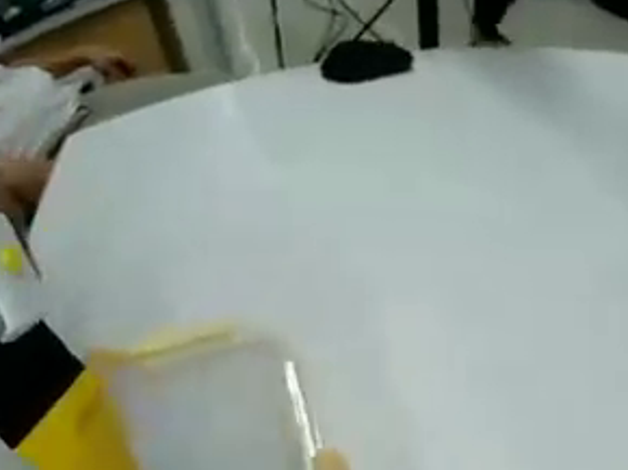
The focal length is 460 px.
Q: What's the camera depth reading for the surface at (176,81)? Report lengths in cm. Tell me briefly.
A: Around 84.3cm.
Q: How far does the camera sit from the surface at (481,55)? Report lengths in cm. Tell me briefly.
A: 51.1cm.
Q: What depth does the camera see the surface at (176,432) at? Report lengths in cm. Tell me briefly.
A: The camera is 20.8cm from the surface at (176,432).
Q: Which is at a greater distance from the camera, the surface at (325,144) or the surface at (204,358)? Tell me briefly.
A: The farther one is the surface at (325,144).
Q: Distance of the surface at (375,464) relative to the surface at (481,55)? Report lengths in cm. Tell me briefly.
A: Approximately 49.6cm.
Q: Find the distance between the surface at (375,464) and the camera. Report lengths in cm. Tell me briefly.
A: Depth: 18.6cm.
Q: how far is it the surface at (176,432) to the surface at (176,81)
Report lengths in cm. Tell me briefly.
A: That's roughly 78.0cm.
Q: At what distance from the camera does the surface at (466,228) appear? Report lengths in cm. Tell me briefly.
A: 29.0cm, roughly.
